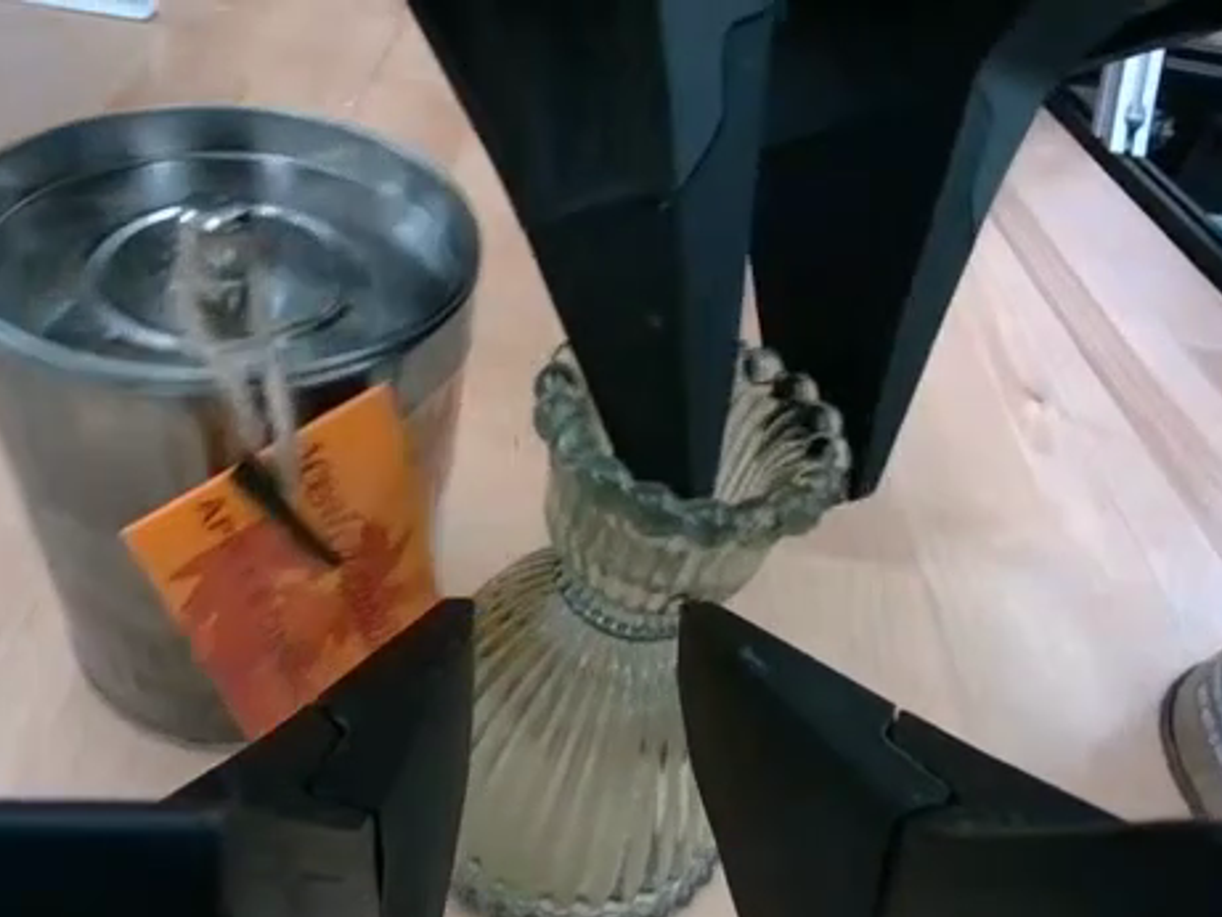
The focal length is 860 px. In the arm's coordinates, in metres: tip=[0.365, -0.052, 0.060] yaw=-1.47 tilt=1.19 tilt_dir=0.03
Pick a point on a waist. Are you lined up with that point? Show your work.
Waist: at (626, 616)
Spot straight below the gripper: (541, 730)
Offset right in the picture: about 0.010 m
Offset up in the picture: about 0.010 m
Picture right, in the arm's axes = (cos(yaw), sin(yaw)) = (cos(-1.47), sin(-1.47)) = (0.101, -0.995)
Picture up, in the arm's axes = (-sin(yaw), cos(yaw)) = (0.995, 0.101)
Move = offset right * picture right + offset up * picture up = 0.010 * (0.101, -0.995) + 0.010 * (0.995, 0.101) = (0.011, -0.009) m
Goal = tip + move = (0.365, -0.052) + (0.011, -0.009) = (0.376, -0.061) m
Distance to move = sqrt(0.011^2 + (-0.009)^2) = 0.014 m
Lined up (within 0.02 m)? 0.014 < 0.02, so yes
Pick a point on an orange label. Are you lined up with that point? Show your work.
Orange label: at (308, 579)
Spot straight below the gripper: (541, 730)
Offset right in the picture: about -0.033 m
Offset up in the picture: about 0.000 m
Picture right, in the arm's axes = (cos(yaw), sin(yaw)) = (cos(-1.47), sin(-1.47)) = (0.101, -0.995)
Picture up, in the arm's axes = (-sin(yaw), cos(yaw)) = (0.995, 0.101)
Move = offset right * picture right + offset up * picture up = -0.033 * (0.101, -0.995) + 0.000 * (0.995, 0.101) = (-0.003, 0.033) m
Goal = tip + move = (0.365, -0.052) + (-0.003, 0.033) = (0.362, -0.019) m
Distance to move = sqrt((-0.003)^2 + 0.033^2) = 0.033 m
Lined up (within 0.02 m)? 0.033 >= 0.02, so no
